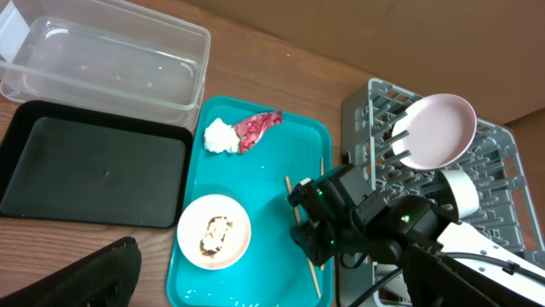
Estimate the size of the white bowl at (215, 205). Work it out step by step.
True size ≈ 12.3 cm
Edges: (214, 194), (214, 269)
Size in the image = 269 - 194 = 75 px
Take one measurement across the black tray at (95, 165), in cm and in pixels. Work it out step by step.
True size ≈ 18.5 cm
Edges: (90, 222), (98, 112)
Size in the image = sqrt((98 - 90)^2 + (222 - 112)^2) = 110 px
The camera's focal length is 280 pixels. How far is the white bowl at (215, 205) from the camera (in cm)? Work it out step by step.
Distance = focal length * true size / size in the image = 280 * 12.3 / 75 = 45.9 cm
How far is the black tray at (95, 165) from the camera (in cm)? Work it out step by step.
Distance = focal length * true size / size in the image = 280 * 18.5 / 110 = 47.1 cm
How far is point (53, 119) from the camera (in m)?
0.47
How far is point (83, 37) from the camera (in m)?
0.54
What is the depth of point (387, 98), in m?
0.68
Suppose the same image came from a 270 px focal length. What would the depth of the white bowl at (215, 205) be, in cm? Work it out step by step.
Distance = focal length * true size / size in the image = 270 * 12.3 / 75 = 44.3 cm
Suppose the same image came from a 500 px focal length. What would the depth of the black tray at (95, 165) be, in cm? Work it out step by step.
Distance = focal length * true size / size in the image = 500 * 18.5 / 110 = 84.1 cm
